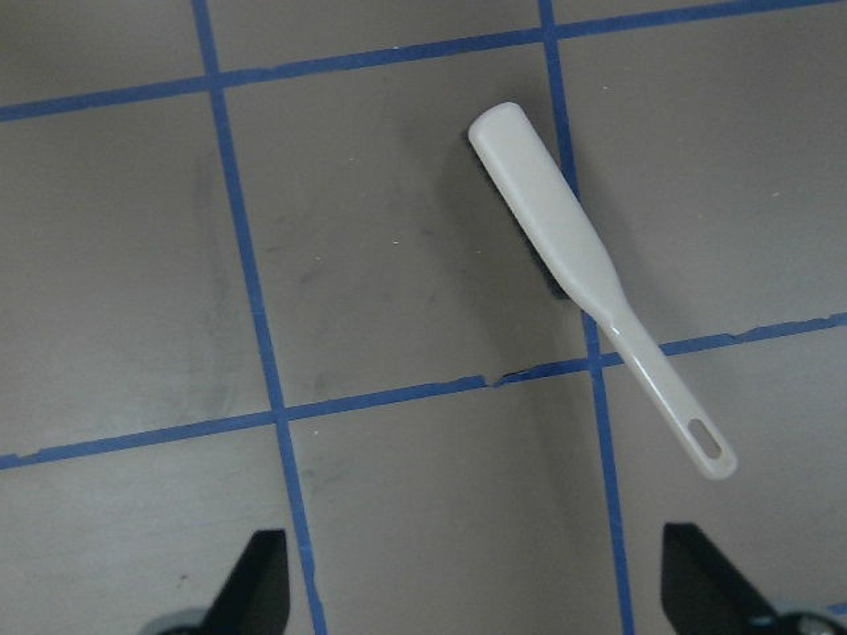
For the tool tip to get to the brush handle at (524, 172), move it 4.9 centimetres to the right, 12.9 centimetres up and 24.0 centimetres forward.
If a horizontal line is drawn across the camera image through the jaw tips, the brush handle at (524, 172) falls above it.
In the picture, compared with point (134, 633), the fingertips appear higher.
